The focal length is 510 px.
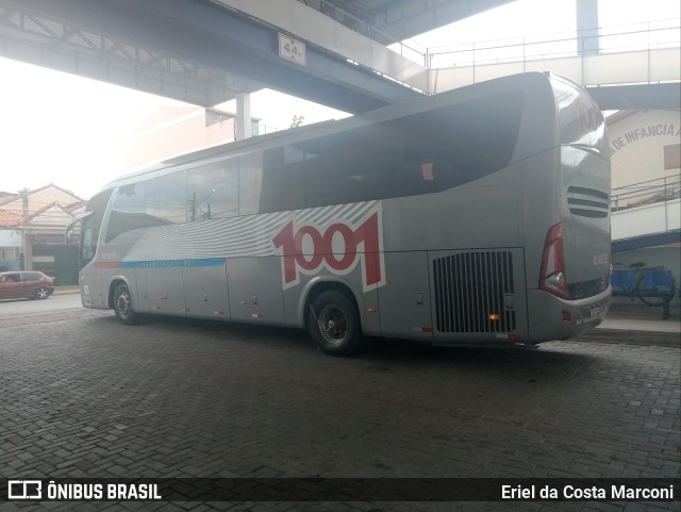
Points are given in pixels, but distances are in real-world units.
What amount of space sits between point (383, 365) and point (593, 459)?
3741 mm

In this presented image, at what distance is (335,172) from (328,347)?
2.80 m

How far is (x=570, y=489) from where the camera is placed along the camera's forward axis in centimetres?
357

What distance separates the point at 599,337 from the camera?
9359 mm

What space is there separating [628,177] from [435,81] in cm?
929

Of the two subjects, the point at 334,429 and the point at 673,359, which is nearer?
the point at 334,429

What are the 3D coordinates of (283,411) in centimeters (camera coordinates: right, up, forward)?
(-60, -165, 539)

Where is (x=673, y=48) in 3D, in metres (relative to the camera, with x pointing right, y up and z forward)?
(10.42, 6.50, 15.92)

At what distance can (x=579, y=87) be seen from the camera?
682cm

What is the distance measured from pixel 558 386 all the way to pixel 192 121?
46.9m

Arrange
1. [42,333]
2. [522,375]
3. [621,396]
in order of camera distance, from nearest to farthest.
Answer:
[621,396], [522,375], [42,333]

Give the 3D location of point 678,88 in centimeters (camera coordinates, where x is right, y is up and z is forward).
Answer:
(1102, 545, 1658)

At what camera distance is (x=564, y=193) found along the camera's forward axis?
614 centimetres

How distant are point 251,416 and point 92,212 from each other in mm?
10474

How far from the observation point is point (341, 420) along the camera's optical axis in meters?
5.05

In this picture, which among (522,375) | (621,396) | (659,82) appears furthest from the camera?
(659,82)

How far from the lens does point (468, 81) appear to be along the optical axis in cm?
1736

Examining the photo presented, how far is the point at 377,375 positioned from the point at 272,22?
927 centimetres

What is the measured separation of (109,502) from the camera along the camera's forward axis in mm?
3502

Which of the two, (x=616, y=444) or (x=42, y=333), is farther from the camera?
(x=42, y=333)

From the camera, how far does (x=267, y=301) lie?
909 cm

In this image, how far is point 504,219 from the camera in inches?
250

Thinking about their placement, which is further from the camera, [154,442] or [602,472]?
[154,442]
